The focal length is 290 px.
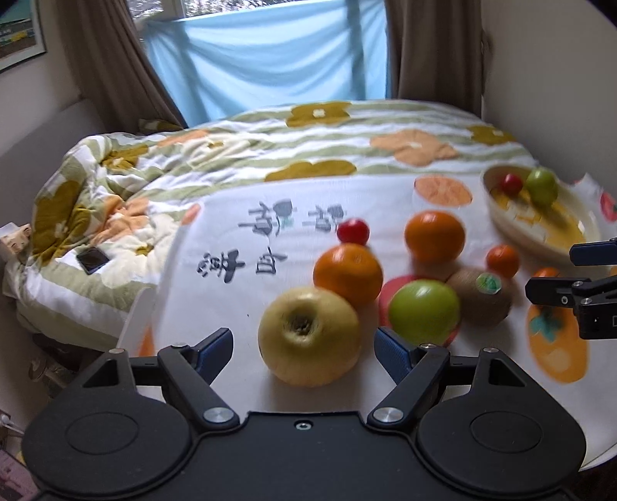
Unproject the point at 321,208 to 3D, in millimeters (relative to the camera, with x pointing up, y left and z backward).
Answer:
(72, -22, -347)

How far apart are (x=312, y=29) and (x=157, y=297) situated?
1534 millimetres

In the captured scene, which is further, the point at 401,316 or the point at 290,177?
the point at 290,177

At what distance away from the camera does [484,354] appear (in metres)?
0.085

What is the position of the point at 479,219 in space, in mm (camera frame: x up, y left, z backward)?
(59, -215, -303)

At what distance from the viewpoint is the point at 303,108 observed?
3.699ft

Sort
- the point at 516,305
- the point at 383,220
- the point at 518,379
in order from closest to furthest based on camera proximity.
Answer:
the point at 518,379
the point at 516,305
the point at 383,220

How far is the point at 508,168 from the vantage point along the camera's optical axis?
32.7cm

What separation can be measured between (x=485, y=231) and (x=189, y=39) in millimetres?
1648

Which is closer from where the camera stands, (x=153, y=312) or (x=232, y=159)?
(x=153, y=312)

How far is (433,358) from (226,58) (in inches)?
65.54

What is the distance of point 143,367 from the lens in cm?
8.6

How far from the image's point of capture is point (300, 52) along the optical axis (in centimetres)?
121.1

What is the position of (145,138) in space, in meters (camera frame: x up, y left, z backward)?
(0.616, 0.758, -1.128)

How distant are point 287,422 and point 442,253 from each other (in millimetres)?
228

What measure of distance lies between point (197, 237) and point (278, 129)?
0.862m

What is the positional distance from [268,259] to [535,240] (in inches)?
11.30

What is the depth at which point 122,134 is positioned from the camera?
45.37 inches

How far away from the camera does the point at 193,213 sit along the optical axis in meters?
0.370

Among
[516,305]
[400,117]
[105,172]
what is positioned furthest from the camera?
[400,117]

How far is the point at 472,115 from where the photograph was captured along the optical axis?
1059 millimetres

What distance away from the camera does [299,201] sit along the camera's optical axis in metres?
0.363

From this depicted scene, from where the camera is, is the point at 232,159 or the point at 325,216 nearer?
the point at 325,216
